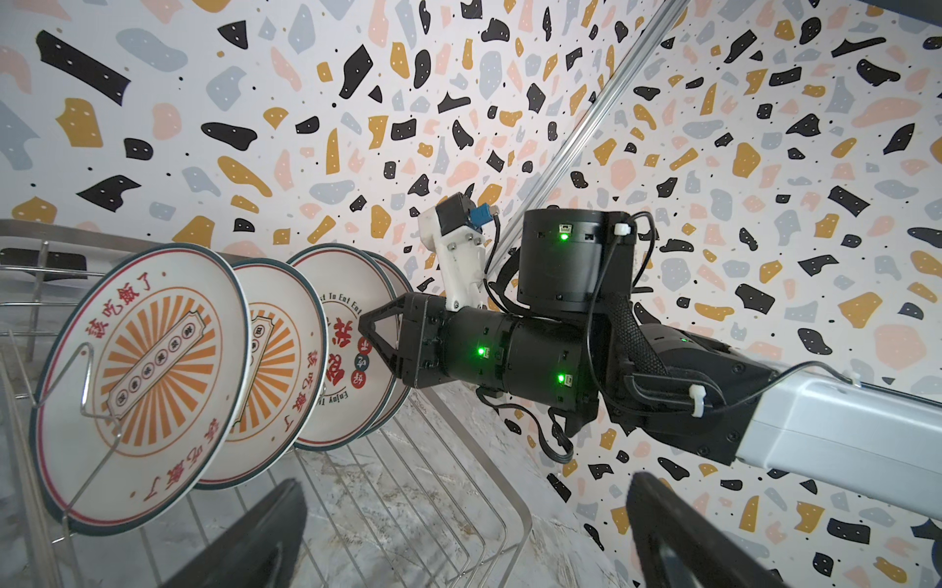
(1) From the camera's perspective, does the hand sit right or left of the red-character plate at (351, 284)?
Solution: Right.
(2) Image-frame direction for moving the rack at (417, 513) into line with the gripper: left or right?
Solution: Right.
(3) If the robot picked up the rack at (417, 513), which way would it have to carry it in the image to reach the red-character plate at (351, 284), down or up?
Solution: Up.
